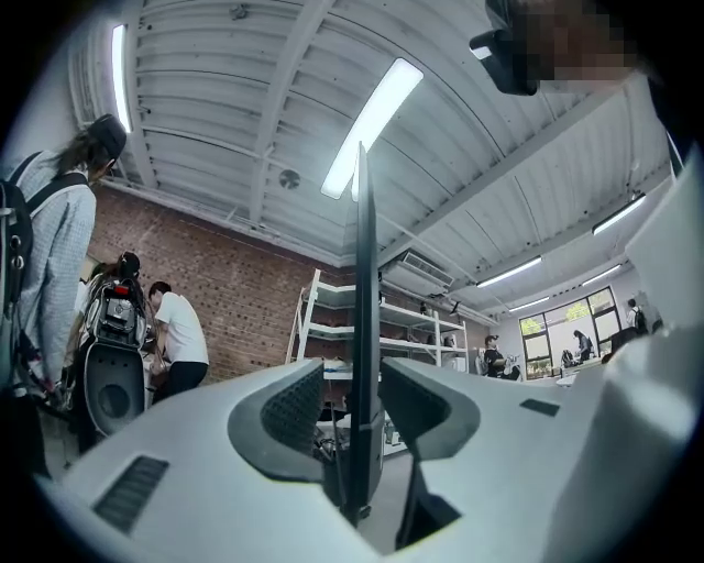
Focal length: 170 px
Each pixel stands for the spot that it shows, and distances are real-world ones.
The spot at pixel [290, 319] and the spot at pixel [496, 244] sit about 3.3 metres from each other.
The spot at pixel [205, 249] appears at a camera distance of 1.7 metres.
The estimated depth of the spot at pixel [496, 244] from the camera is 2.2 metres.
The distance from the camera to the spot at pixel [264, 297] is 1.9 metres.
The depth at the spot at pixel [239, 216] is 2.0 metres.
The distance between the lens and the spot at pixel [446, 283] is 2.8 metres.
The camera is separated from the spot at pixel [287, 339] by 1.9 metres.
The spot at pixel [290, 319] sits 2.0 metres from the camera.
